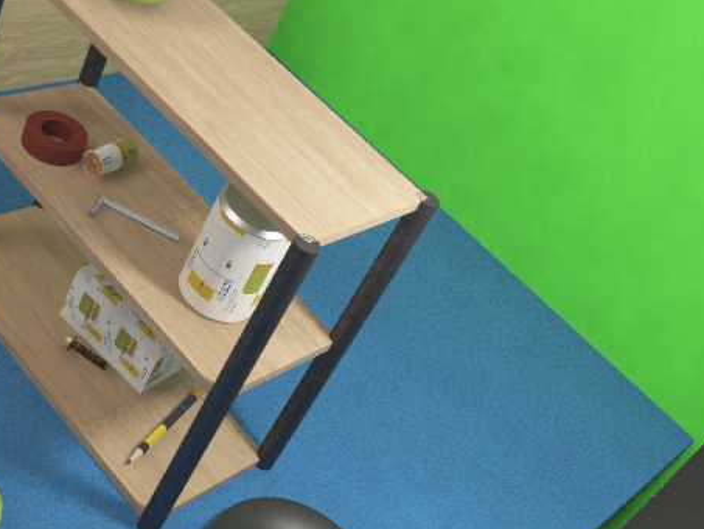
between pixel (x=188, y=203) and pixel (x=608, y=431) which is further from camera
Answer:
pixel (x=608, y=431)
Judge whether the hex key at (x=132, y=217) lies more than 430 millimetres away from the camera.
Answer:
yep
Guess how far pixel (x=546, y=405) is from the lens. Don't use digits.
Answer:
one thousand four hundred forty-four millimetres
What's the range from the camera to pixel (x=97, y=285)? Don't use digits.
Answer:
one thousand one hundred twenty-three millimetres
Pixel (x=364, y=215) is how far from the camera? Don't use digits.
Answer:
eight hundred ninety-seven millimetres
